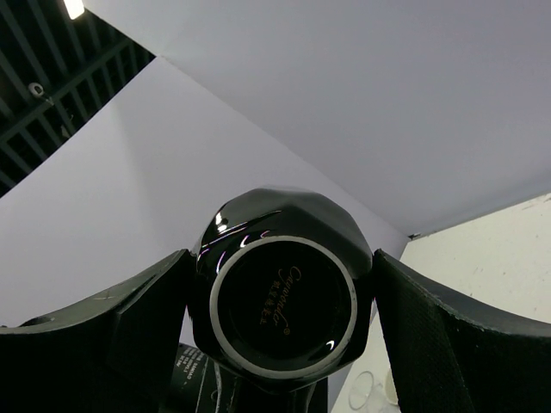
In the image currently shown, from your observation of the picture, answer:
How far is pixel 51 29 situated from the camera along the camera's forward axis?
1.841 meters

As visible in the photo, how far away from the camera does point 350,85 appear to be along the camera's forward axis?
699 mm

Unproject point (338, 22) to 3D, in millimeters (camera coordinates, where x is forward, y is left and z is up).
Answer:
(604, -101, 340)

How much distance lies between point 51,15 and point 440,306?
237.8cm

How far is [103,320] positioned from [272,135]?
95.0 cm

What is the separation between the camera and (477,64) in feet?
1.734

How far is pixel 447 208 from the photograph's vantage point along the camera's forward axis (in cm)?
83.0

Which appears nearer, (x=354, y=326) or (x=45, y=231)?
(x=354, y=326)

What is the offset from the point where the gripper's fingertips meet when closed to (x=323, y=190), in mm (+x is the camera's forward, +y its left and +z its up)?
(847, -121, 80)

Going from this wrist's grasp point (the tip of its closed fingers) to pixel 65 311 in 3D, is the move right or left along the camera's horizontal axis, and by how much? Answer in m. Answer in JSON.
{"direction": "left", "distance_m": 0.052}

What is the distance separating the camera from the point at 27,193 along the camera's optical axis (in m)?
0.767

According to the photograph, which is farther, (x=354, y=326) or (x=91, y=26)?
(x=91, y=26)

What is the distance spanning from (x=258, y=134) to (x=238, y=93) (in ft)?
0.421

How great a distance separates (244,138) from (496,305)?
72.1cm

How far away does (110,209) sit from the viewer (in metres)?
0.812

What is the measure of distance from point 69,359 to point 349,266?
78mm

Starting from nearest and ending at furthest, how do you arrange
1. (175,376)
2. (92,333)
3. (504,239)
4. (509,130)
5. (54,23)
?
(92,333) < (175,376) < (509,130) < (504,239) < (54,23)

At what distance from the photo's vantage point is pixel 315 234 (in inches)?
4.31

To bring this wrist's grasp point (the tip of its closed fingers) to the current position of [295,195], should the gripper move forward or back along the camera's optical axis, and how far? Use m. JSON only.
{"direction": "back", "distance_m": 0.026}

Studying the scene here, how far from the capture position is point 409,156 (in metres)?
0.765

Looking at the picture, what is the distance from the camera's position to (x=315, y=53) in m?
0.686

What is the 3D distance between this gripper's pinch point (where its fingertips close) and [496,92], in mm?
571

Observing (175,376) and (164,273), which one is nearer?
(164,273)

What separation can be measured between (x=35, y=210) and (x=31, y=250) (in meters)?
0.093

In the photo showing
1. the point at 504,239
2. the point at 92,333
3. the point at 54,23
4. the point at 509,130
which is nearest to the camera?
the point at 92,333

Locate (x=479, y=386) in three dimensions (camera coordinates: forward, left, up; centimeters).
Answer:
(7.3, -4.3, -3.8)

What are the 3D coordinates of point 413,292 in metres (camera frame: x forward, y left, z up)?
(0.107, -0.042, -0.025)
